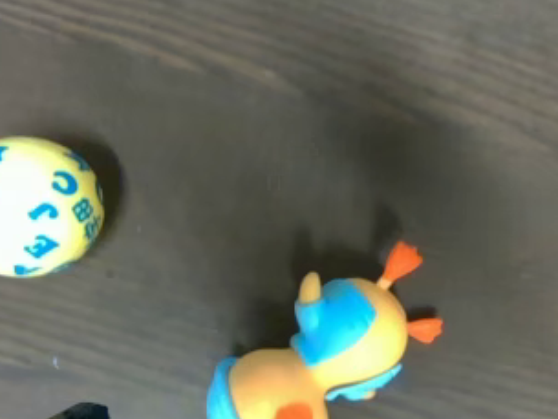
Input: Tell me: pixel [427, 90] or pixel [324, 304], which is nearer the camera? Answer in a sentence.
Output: Comparing how far pixel [427, 90] and pixel [324, 304] are from the camera, the nearer is pixel [324, 304].
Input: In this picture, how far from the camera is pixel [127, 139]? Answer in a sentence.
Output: Relative to the camera, pixel [127, 139] sits at a depth of 13.8 in.
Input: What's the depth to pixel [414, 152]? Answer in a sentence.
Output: Seen from the camera, pixel [414, 152] lies at a depth of 13.8 in.
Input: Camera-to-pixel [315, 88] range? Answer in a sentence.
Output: The depth of pixel [315, 88] is 14.3 in.
